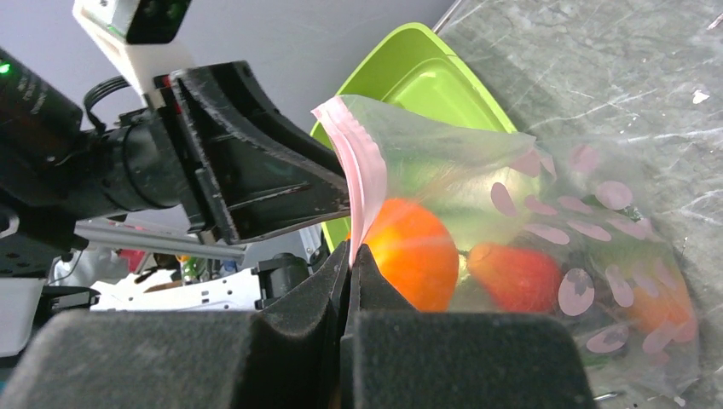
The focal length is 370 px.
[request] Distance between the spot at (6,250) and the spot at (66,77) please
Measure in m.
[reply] The distance from the spot at (6,250) to the spot at (66,77) is 0.371 m.
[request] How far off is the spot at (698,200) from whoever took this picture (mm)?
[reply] Along the camera's viewing axis, the spot at (698,200) is 312 mm out.
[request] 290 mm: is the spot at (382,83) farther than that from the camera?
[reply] yes
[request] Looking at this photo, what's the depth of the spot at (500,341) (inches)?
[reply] The spot at (500,341) sits 1.2 in from the camera.
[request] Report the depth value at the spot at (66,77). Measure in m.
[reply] The camera is separated from the spot at (66,77) by 0.486 m.
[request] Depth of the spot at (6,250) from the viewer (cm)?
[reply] The camera sees the spot at (6,250) at a depth of 22.6 cm.
